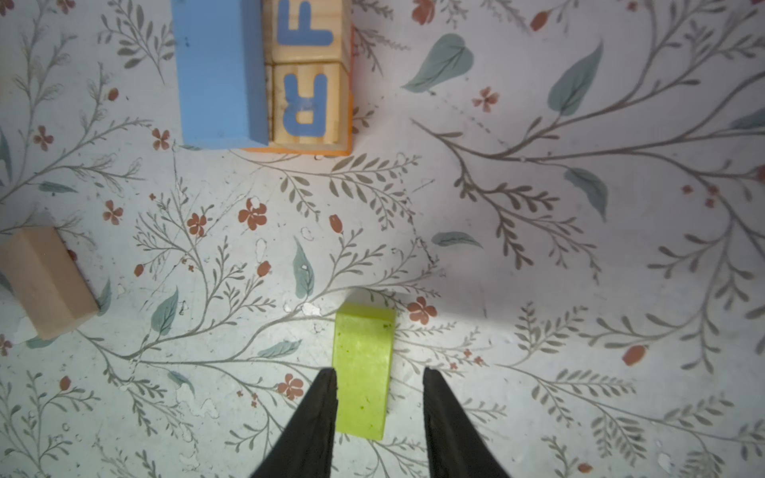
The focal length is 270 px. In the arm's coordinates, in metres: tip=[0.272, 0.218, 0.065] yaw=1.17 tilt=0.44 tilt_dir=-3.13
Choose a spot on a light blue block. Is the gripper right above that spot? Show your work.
Light blue block: pixel (215, 75)
Spot straight below the gripper: (390, 340)
Gap right in the picture ≈ -0.061 m
Gap up in the picture ≈ 0.105 m
Picture right, in the arm's axes = (cos(yaw), sin(yaw)) = (cos(1.17), sin(1.17)) = (0.390, 0.921)
Picture up, in the arm's axes = (-sin(yaw), cos(yaw)) = (-0.921, 0.390)
Move = gap right × picture right + gap up × picture up = -0.061 × (0.390, 0.921) + 0.105 × (-0.921, 0.390) = (-0.120, -0.015) m
Goal = tip + move = (0.272, 0.218) + (-0.120, -0.015) = (0.152, 0.203) m
Distance to move = √((-0.120)² + (-0.015)²) = 0.121 m
Lined up (within 0.02 m)? 0.121 ≥ 0.02, so no
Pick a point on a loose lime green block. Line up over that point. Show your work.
Loose lime green block: pixel (361, 397)
Spot straight below the gripper: (390, 340)
Gap right in the picture ≈ -0.015 m
Gap up in the picture ≈ -0.029 m
Picture right, in the arm's axes = (cos(yaw), sin(yaw)) = (cos(1.17), sin(1.17)) = (0.390, 0.921)
Picture up, in the arm's axes = (-sin(yaw), cos(yaw)) = (-0.921, 0.390)
Move = gap right × picture right + gap up × picture up = -0.015 × (0.390, 0.921) + (-0.029) × (-0.921, 0.390) = (0.021, -0.025) m
Goal = tip + move = (0.272, 0.218) + (0.021, -0.025) = (0.293, 0.193) m
Distance to move = √(0.021² + (-0.025)²) = 0.033 m
Lined up to begin with (within 0.02 m)? 0.033 ≥ 0.02, so no
